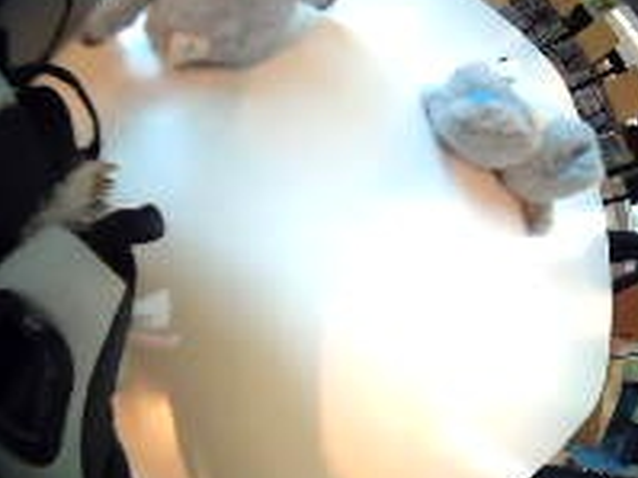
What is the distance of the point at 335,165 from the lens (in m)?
0.127

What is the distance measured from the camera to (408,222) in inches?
5.20

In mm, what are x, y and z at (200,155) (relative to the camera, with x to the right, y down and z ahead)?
(-57, -40, 110)

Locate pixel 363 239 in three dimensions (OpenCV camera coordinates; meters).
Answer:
(0.023, 0.000, 0.123)

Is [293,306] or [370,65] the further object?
[370,65]

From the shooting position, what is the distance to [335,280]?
11.4 cm

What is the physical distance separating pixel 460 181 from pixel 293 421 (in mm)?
178

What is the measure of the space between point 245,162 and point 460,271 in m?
0.140

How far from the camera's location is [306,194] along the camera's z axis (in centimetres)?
11.9

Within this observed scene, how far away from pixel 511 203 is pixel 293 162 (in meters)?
0.183

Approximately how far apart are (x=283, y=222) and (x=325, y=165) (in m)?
0.038

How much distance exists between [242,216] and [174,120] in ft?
0.214

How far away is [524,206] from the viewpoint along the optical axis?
173 millimetres

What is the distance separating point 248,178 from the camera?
0.113 m

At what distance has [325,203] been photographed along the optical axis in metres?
0.121

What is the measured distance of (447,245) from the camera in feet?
0.453

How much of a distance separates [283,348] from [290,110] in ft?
0.397

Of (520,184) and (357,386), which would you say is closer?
(357,386)

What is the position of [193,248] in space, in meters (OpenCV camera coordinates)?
(-0.054, 0.003, 0.100)

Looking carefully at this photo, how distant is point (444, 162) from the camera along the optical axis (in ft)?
0.487
